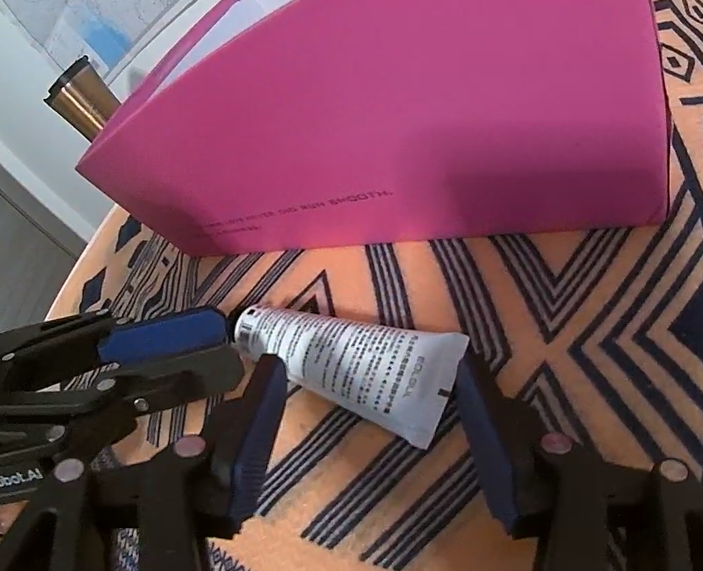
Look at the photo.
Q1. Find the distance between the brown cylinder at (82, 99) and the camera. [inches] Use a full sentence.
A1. The brown cylinder at (82, 99) lies at roughly 17.1 in from the camera.

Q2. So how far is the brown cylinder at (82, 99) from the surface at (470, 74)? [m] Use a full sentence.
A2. The surface at (470, 74) lies at a distance from the brown cylinder at (82, 99) of about 0.551 m.

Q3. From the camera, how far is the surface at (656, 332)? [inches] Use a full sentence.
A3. The range from the camera to the surface at (656, 332) is 3.8 in.

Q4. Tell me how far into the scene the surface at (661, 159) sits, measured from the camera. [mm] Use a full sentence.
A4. The surface at (661, 159) appears at a camera distance of 90 mm.

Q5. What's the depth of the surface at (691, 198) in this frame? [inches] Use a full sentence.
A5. The surface at (691, 198) sits 4.2 in from the camera.

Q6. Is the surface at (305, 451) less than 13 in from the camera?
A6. yes

